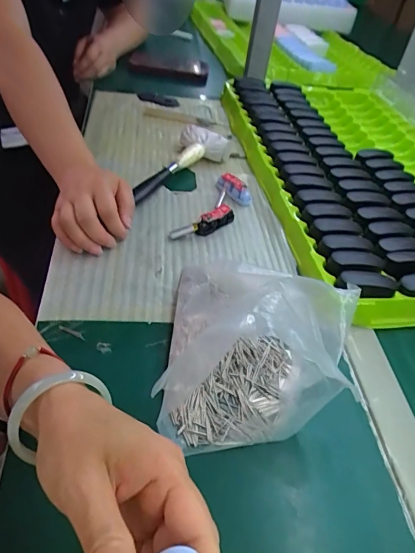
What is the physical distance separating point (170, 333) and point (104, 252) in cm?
13.4

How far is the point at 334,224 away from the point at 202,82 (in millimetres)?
514

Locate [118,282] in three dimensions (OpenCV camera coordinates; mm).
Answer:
(-94, 7, 436)

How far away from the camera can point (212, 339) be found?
1.232 ft

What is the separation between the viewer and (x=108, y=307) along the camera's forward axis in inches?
16.28

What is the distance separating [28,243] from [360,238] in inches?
24.73

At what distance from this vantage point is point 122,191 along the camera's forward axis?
1.571 feet

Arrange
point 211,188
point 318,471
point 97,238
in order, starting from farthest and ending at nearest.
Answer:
point 211,188
point 97,238
point 318,471

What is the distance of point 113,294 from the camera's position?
424 millimetres

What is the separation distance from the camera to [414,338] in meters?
0.440

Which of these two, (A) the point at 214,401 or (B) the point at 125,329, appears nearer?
(A) the point at 214,401

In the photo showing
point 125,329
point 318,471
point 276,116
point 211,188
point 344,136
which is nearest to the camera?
point 318,471

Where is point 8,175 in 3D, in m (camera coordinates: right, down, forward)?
(-0.369, -0.187, 0.763)

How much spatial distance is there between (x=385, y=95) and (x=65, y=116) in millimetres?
617

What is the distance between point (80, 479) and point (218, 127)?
621mm

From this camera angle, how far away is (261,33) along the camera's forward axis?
754 mm

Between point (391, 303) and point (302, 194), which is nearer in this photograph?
point (391, 303)

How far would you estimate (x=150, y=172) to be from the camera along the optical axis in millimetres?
578

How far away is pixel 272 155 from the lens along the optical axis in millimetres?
606

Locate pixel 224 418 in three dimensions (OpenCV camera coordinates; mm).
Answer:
(14, 119, 345)

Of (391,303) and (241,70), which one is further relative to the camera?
(241,70)

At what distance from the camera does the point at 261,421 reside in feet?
1.124

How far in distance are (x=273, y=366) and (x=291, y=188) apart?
266 mm
